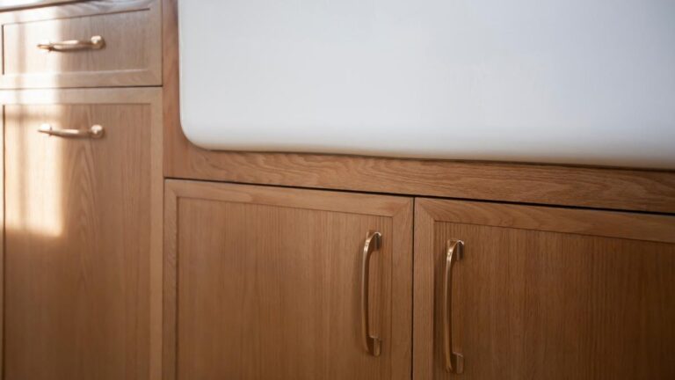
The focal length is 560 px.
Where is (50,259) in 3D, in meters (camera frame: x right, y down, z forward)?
(-0.56, 0.13, 1.10)

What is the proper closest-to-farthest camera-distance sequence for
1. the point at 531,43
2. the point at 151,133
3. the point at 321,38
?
the point at 531,43
the point at 321,38
the point at 151,133

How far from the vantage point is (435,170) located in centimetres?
75

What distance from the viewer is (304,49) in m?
0.79

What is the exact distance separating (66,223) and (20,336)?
27cm

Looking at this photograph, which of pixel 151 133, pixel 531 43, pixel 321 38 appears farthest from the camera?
pixel 151 133

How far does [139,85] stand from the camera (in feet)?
3.24

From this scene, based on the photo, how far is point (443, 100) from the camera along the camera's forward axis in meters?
0.71

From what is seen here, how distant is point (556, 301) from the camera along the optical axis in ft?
2.23

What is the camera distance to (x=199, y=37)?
89 cm

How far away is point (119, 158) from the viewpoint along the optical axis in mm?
1015

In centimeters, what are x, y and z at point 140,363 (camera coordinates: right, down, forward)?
(-35, 31, 101)

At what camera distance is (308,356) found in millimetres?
850

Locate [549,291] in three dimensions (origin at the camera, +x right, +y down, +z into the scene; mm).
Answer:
(256, 123, 683)

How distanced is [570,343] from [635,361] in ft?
0.23

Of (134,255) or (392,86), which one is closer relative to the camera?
(392,86)

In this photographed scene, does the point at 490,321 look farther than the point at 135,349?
No

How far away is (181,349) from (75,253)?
293 mm

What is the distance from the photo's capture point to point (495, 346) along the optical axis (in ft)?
2.36

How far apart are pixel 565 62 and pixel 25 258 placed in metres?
1.05

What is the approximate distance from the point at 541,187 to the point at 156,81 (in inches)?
25.8

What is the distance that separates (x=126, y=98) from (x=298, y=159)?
365mm

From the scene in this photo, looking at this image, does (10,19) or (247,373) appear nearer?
(247,373)
